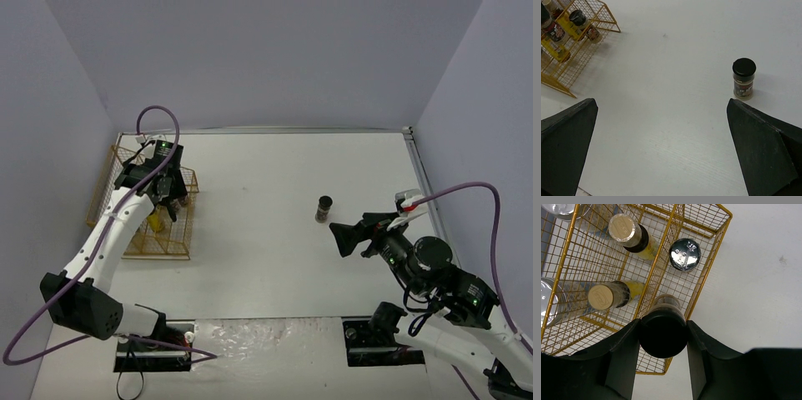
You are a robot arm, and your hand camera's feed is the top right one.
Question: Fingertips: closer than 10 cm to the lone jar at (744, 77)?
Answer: No

